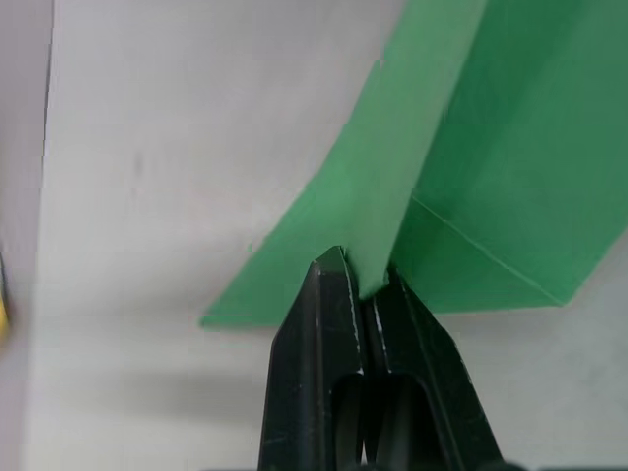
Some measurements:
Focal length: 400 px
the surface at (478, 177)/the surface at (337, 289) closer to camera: surface at (337, 289)
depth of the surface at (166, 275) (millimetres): 146
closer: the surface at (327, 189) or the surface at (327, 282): surface at (327, 282)
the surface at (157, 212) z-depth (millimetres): 155
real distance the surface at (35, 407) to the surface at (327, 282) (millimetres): 172
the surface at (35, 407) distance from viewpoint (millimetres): 171
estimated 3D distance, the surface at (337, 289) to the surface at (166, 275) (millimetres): 96
